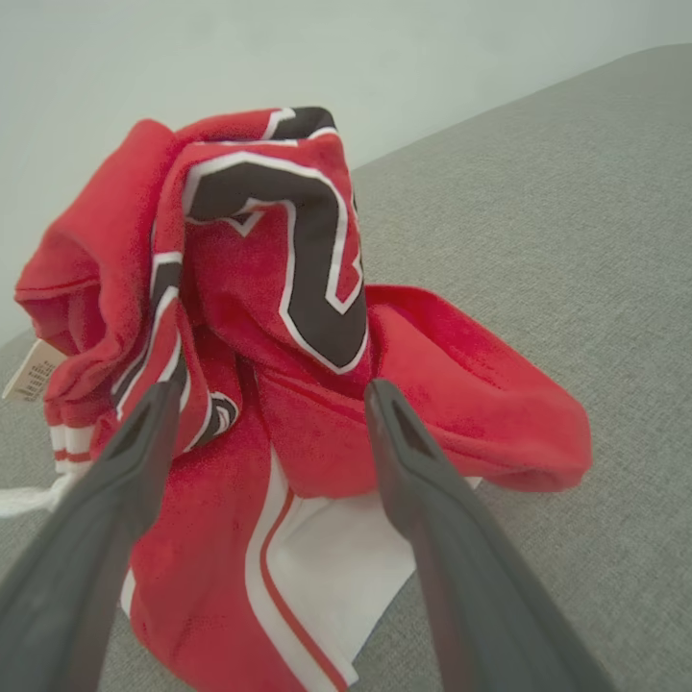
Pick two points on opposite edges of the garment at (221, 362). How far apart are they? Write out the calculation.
True size ≈ 14.4 cm
Endpoints: (79, 196), (406, 577)
Size in pixels = √((406 − 79)² + (577 − 196)²) = 502 px
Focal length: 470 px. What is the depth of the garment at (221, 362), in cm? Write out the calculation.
Depth = focal length × true size ÷ size in pixels = 470 × 14.4 ÷ 502 = 13.5 cm
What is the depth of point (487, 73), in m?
0.53
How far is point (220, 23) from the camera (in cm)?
36.5
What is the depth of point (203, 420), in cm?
12.3
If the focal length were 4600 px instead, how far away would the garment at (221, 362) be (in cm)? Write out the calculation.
Depth = focal length × true size ÷ size in pixels = 4600 × 14.4 ÷ 502 = 132.0 cm
